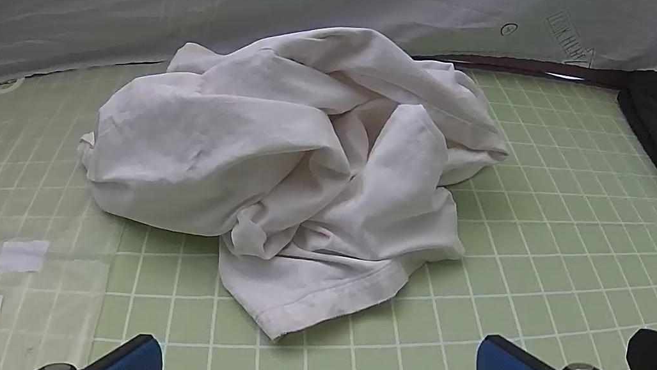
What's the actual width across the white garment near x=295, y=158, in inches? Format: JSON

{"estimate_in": 9.3}

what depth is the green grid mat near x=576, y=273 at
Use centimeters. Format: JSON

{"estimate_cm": 43.0}

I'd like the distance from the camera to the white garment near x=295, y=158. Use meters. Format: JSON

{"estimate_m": 0.382}

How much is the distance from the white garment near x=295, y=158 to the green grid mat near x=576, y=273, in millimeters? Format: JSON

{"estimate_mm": 299}

